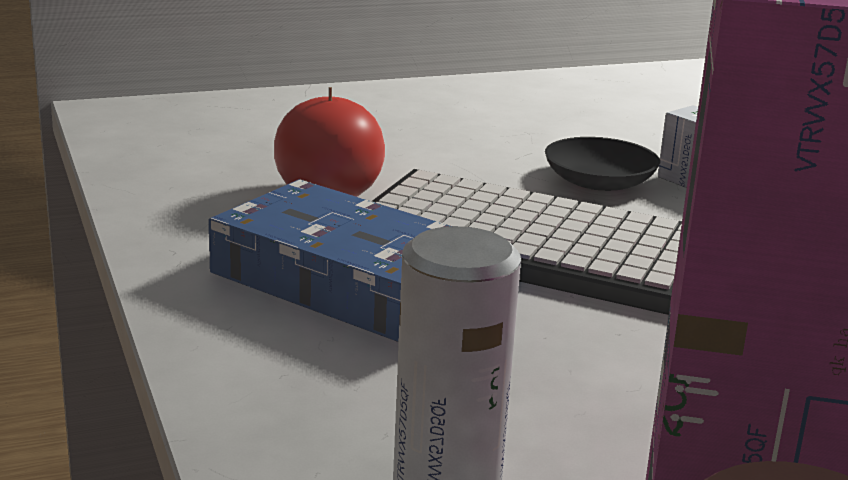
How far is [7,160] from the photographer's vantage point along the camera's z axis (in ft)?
9.214

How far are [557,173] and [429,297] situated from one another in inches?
18.61

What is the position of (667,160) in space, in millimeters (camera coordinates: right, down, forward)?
(200, -65, 1010)

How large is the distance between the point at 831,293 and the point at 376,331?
0.363 metres

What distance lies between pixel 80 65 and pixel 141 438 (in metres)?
0.412

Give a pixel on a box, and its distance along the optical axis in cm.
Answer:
[319, 252], 76.2 cm

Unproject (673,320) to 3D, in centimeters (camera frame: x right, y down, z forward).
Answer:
(9.6, 3.1, 47.2)

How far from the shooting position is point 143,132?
42.00 inches

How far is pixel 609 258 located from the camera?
82.8cm

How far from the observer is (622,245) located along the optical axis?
84.9cm

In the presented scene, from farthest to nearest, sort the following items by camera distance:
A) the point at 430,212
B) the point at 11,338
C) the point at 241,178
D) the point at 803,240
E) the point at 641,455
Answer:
1. the point at 11,338
2. the point at 241,178
3. the point at 430,212
4. the point at 641,455
5. the point at 803,240

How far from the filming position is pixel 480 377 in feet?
1.802

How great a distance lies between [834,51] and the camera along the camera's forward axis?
40.0cm

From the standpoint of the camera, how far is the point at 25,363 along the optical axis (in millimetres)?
1987

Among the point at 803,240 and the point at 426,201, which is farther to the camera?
the point at 426,201

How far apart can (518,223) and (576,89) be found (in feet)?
1.316

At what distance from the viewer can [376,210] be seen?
0.828 meters

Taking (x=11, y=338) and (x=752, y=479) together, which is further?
(x=11, y=338)
